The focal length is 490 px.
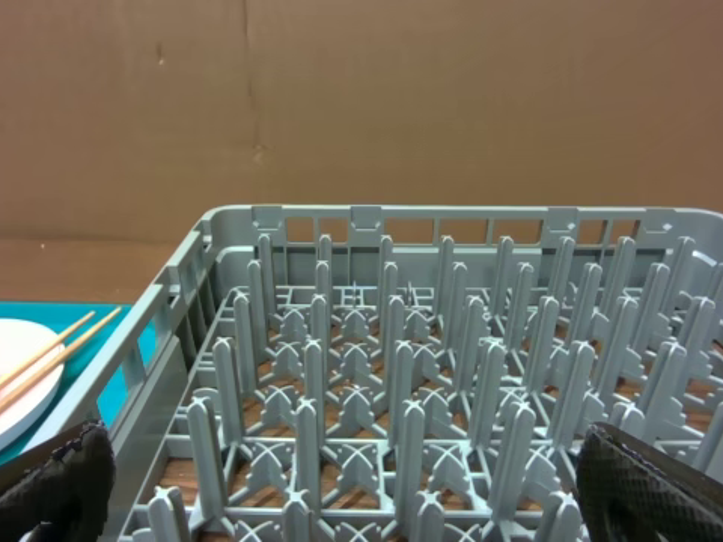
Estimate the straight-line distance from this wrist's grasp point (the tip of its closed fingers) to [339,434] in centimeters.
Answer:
24.7

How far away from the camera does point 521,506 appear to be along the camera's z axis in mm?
282

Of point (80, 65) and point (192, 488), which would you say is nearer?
point (192, 488)

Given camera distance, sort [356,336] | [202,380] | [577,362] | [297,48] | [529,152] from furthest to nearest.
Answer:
[529,152] → [297,48] → [356,336] → [202,380] → [577,362]

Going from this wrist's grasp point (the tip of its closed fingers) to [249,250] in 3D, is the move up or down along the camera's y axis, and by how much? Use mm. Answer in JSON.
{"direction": "up", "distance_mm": 54}

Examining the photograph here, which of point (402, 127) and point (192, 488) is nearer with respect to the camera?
point (192, 488)

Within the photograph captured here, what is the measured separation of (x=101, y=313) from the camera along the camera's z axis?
0.44 m

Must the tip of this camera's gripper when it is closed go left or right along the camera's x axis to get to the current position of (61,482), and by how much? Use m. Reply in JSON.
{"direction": "left", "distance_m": 0.045}

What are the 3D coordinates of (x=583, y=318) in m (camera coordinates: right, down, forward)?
(0.186, 0.040, 0.415)

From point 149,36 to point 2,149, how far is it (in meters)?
0.25

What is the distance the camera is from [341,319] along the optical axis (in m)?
0.44

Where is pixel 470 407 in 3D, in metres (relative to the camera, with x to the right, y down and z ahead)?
(0.076, 0.095, 0.342)

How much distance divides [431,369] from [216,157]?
0.38 metres

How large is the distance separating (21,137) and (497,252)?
578 mm

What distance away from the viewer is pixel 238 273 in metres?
0.47

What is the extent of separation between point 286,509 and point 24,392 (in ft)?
0.70

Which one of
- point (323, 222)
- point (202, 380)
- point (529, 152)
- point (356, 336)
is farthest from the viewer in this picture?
point (529, 152)

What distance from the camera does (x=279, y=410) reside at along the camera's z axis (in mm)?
329

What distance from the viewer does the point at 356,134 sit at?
1.873 feet

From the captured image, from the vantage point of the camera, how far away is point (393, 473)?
0.958 feet

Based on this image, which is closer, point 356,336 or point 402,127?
point 356,336

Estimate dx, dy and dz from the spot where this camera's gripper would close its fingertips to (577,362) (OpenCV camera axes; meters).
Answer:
(0.130, 0.019, 0.195)

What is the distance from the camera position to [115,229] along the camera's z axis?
63.1 centimetres

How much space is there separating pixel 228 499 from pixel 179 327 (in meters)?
0.14

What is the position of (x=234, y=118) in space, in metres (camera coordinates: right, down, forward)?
(-0.149, -0.179, 0.565)

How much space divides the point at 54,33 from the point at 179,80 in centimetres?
14.6

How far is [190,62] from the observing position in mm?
539
